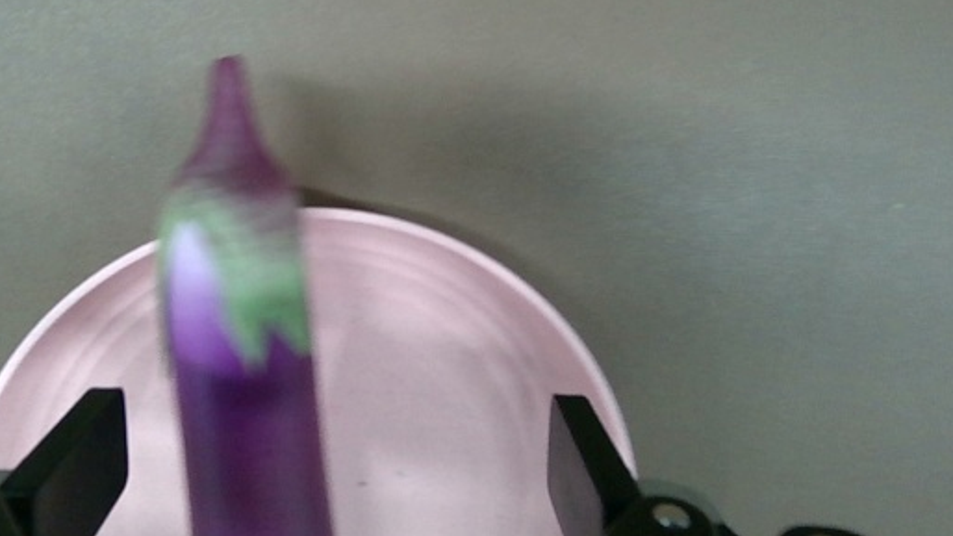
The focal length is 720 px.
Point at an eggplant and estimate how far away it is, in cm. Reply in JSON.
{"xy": [251, 455], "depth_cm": 15.9}
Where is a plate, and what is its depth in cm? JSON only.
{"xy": [434, 360], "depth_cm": 22.2}
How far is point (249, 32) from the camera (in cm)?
21.8
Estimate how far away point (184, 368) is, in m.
0.159
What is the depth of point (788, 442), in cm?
24.2
